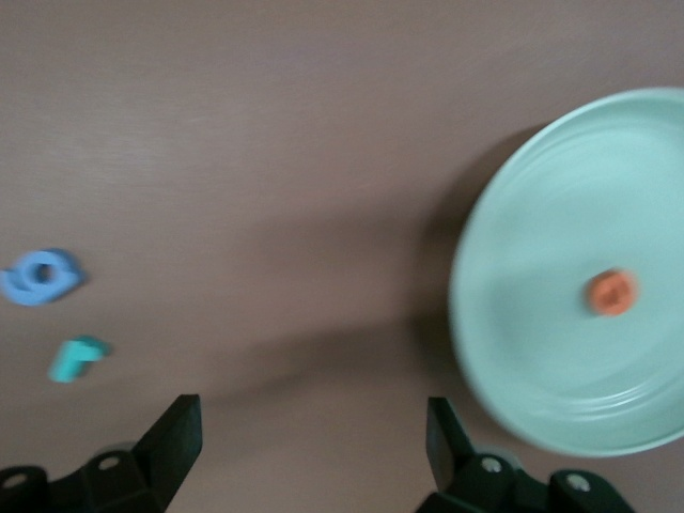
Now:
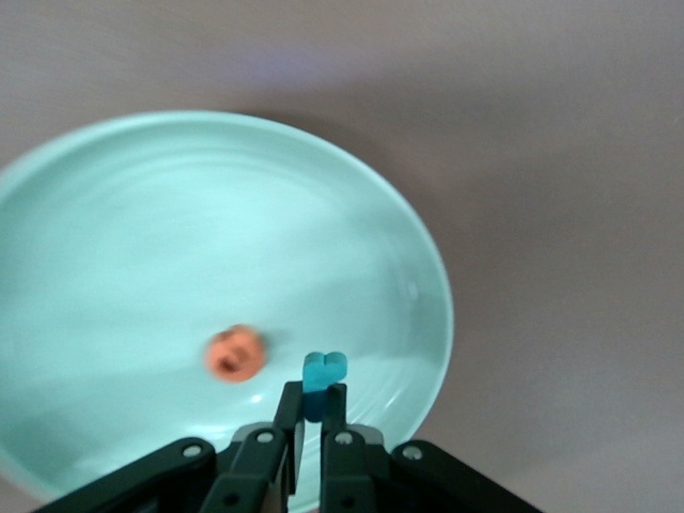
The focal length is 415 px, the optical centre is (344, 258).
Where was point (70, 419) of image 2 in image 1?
[484, 341]
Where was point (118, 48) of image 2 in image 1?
[572, 61]
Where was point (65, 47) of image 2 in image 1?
[543, 61]
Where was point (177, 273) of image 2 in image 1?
[580, 222]
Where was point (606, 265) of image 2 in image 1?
out of view
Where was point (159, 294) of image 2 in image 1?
[565, 238]
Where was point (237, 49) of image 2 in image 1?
[645, 62]
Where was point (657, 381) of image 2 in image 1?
out of view
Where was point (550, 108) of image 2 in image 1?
out of view
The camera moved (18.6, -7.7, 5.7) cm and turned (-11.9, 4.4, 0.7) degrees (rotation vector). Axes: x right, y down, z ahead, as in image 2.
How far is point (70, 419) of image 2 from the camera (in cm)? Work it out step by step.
Same point in image 1: (484, 341)
Lens distortion: small
Without the rotation = (484, 341) rotated by (11.9, -4.4, -0.7) degrees = (447, 251)
Shift in x = 447 − 70 = 377 px
Pixels from centre = 447 − 344 = 103 px
Depth = (focal length × move right − pixels from centre × move ahead) ÷ shift = (415 × 18.6 − 103 × 5.7) ÷ 377 = (7719 − 587.1) ÷ 377 = 7131.9 ÷ 377 = 18.9 cm
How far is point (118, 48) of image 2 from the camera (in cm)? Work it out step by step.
Same point in image 1: (572, 61)
Lens distortion: small
Without the rotation = (572, 61) rotated by (11.9, -4.4, -0.7) degrees = (556, -50)
Shift in x = 556 − 118 = 438 px
Pixels from centre = 556 − 344 = 212 px
Depth = (focal length × move right − pixels from centre × move ahead) ÷ shift = (415 × 18.6 − 212 × 5.7) ÷ 438 = (7719 − 1208.4) ÷ 438 = 6510.6 ÷ 438 = 14.9 cm
